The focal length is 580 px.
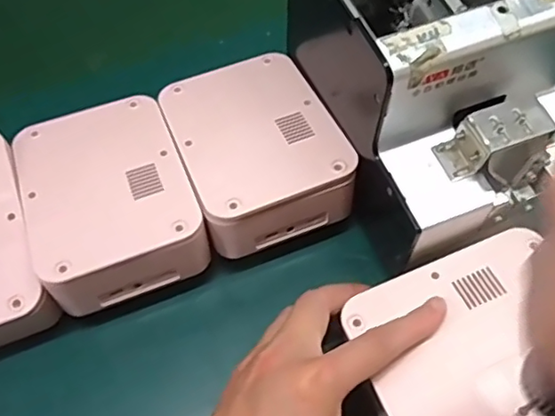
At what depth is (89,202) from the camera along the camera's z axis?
35.1 centimetres

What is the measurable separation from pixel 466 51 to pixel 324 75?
12.7cm

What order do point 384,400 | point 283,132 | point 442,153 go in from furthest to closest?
point 283,132
point 442,153
point 384,400

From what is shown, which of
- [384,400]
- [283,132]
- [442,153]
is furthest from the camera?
[283,132]

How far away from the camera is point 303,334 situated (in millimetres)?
303

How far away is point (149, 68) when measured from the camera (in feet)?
1.612

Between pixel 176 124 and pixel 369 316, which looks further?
pixel 176 124

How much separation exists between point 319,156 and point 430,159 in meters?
0.066

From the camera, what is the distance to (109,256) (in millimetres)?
327

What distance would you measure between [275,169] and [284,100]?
6.0 centimetres

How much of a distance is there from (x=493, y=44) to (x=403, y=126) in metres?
0.074

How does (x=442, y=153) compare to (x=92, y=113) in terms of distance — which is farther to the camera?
(x=92, y=113)

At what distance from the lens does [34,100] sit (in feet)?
1.604

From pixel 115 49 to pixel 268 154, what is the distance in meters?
0.226

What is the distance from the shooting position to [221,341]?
37.3 centimetres

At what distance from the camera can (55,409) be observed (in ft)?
1.179

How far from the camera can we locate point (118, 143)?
0.376 m

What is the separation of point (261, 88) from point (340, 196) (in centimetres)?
9.6

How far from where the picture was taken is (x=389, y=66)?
0.921ft

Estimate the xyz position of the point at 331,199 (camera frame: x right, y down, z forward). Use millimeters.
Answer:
(33, -5, 362)

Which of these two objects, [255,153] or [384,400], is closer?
[384,400]

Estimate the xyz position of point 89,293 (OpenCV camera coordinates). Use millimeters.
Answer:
(-108, 49, 337)

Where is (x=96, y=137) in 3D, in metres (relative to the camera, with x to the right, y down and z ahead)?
(-0.118, -0.046, 0.381)
